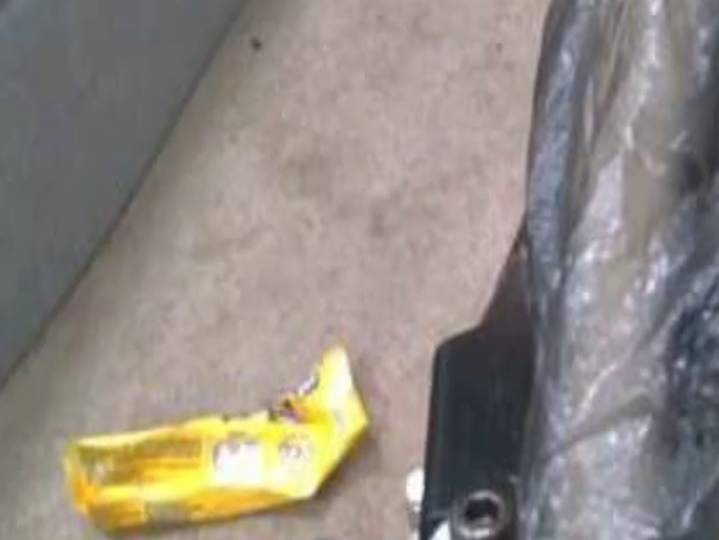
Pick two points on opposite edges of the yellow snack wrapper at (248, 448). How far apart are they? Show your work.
Physical span ≈ 19.0 cm
Edge pixels: (77, 509), (364, 407)
Span in the image = sqrt((364 - 77)^2 + (509 - 407)^2) = 305 px
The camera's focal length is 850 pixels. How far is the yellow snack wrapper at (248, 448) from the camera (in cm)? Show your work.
Distance from the camera = focal length * physical span / span in the image = 850 * 19.0 / 305 = 53.0 cm
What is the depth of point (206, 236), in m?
0.715
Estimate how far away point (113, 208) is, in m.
0.725
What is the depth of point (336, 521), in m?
0.561
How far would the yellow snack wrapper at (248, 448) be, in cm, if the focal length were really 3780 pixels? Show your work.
Distance from the camera = focal length * physical span / span in the image = 3780 * 19.0 / 305 = 235.5 cm
